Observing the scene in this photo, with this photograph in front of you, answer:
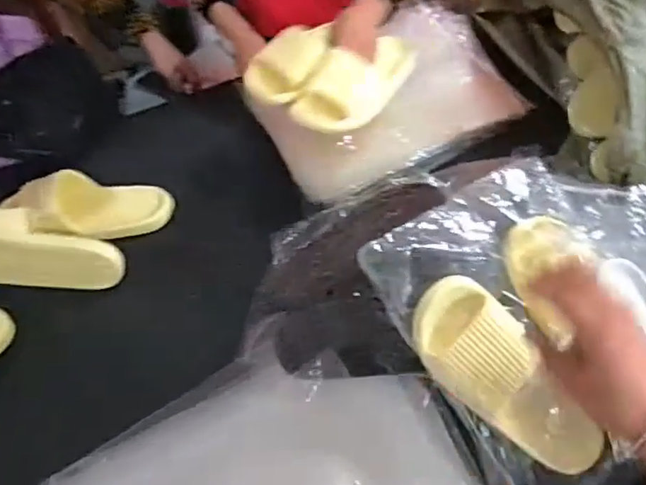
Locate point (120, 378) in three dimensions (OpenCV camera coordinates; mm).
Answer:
(-265, 183, 798)

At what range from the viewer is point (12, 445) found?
76.4 cm

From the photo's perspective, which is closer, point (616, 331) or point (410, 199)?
point (616, 331)

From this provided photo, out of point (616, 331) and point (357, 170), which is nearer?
point (616, 331)

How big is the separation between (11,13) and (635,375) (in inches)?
38.53

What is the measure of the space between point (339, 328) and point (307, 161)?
29.4cm

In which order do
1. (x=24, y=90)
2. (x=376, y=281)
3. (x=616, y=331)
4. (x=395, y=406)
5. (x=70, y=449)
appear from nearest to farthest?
(x=616, y=331)
(x=376, y=281)
(x=395, y=406)
(x=70, y=449)
(x=24, y=90)

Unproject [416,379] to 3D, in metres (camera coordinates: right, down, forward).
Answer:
(0.112, 0.159, 0.618)

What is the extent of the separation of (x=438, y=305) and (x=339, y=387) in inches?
5.95

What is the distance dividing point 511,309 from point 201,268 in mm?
506

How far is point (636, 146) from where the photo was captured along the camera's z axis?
0.606 metres

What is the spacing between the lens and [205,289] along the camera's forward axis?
34.88 inches

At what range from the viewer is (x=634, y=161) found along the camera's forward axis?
23.93 inches

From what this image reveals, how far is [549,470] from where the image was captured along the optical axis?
571 millimetres

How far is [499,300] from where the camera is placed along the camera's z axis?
0.573 m

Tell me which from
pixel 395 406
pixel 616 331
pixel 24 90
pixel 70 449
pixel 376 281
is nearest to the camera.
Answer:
pixel 616 331

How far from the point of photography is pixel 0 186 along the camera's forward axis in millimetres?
944

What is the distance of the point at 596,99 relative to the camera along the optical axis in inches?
29.38

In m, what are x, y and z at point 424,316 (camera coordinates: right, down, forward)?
(0.115, 0.081, 0.579)

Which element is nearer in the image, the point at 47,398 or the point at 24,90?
the point at 47,398

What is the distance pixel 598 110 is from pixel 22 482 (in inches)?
36.28

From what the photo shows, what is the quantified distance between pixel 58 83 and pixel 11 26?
0.358ft

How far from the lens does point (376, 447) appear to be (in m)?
0.605
